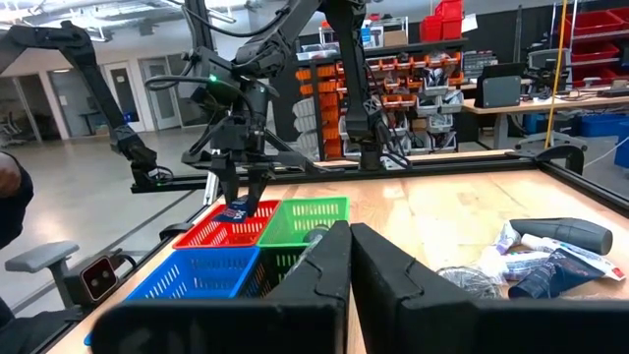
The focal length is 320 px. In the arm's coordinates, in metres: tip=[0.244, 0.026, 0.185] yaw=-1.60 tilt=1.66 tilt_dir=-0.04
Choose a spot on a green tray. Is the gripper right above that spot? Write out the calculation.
Green tray: at (302, 212)
Where the gripper would land: below the picture
Offset right in the picture ≈ -0.052 m
Offset up in the picture ≈ 0.389 m
Picture right, in the arm's axes = (cos(yaw), sin(yaw)) = (cos(-1.60), sin(-1.60)) = (-0.029, -1.000)
Picture up, in the arm's axes = (-sin(yaw), cos(yaw)) = (1.000, -0.029)
Move = offset right × picture right + offset up × picture up = -0.052 × (-0.029, -1.000) + 0.389 × (1.000, -0.029) = (0.391, 0.041) m
Target = tip + move = (0.244, 0.026) + (0.391, 0.041) = (0.635, 0.067) m
Length of the move = √(0.391² + 0.041²) = 0.393 m
Lined up (within 0.02 m)? 0.393 ≥ 0.02, so no
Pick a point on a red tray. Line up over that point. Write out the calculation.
Red tray: at (212, 234)
Where the gripper would land: below the picture
Offset right in the picture ≈ -0.197 m
Offset up in the picture ≈ 0.366 m
Picture right, in the arm's axes = (cos(yaw), sin(yaw)) = (cos(-1.60), sin(-1.60)) = (-0.029, -1.000)
Picture up, in the arm's axes = (-sin(yaw), cos(yaw)) = (1.000, -0.029)
Move = offset right × picture right + offset up × picture up = -0.197 × (-0.029, -1.000) + 0.366 × (1.000, -0.029) = (0.372, 0.186) m
Target = tip + move = (0.244, 0.026) + (0.372, 0.186) = (0.616, 0.212) m
Length of the move = √(0.372² + 0.186²) = 0.416 m
Lined up before moving (within 0.02 m)? 0.416 ≥ 0.02, so no
